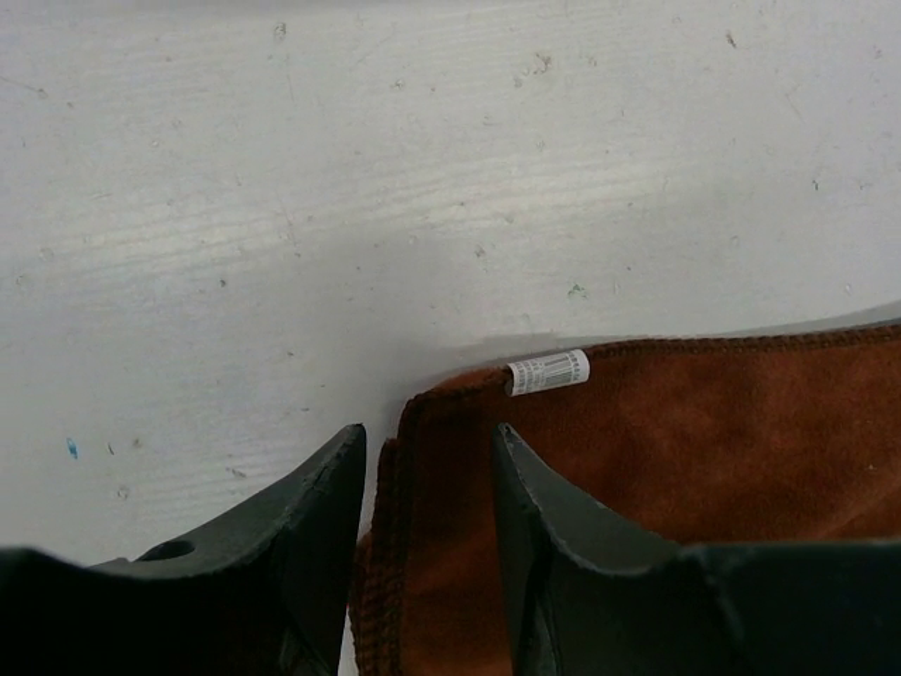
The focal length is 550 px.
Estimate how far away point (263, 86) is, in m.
0.152
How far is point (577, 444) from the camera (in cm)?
16.9
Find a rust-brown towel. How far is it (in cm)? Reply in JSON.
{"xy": [746, 437], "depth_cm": 17.4}
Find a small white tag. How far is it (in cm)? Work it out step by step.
Pixel: (561, 369)
Endpoints: (513, 379), (589, 364)
Size in the image = sqrt((589 - 513)^2 + (379 - 364)^2) = 77 px
Actual size ≈ 2.4 cm
Distance from the camera = focal length * actual size / size in the image = 550 * 2.4 / 77 = 17.1 cm
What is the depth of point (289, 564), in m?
0.074
